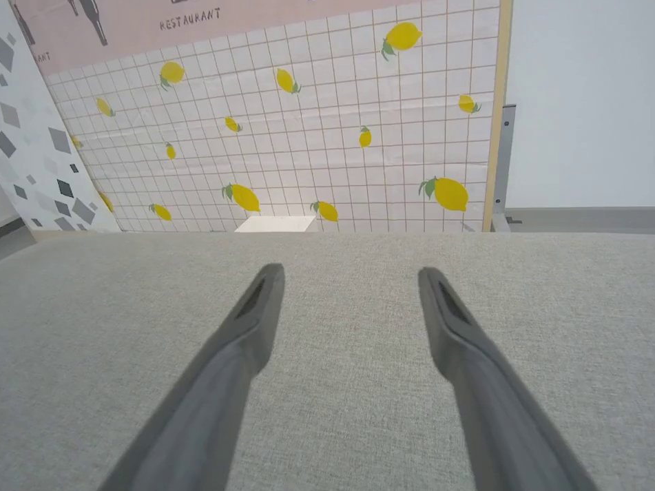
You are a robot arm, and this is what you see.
1. How far would I have to move to get from pixel (257, 87) to pixel (541, 69) in a straight line?
A) 692 millimeters
B) 430 millimeters
A
2. How far would I have to move to get from pixel (638, 179) to pixel (122, 153) in a straight line?
A) 211 millimeters
B) 1487 millimeters
C) 405 millimeters
D) 776 millimeters
B
3. How far would I have to move to get from pixel (595, 346) to pixel (366, 58) in a straight line?
A) 1214 millimeters
B) 713 millimeters
B
4. Depth to pixel (257, 87), please.
A) 1827 millimeters
B) 844 millimeters
C) 390 millimeters
B
5. Is it more than 400 millimeters from the camera to pixel (242, 102)?
A) Yes
B) No
A
6. Along the viewing direction, how far away is pixel (595, 346)?
A) 218 millimeters
B) 143 millimeters
A
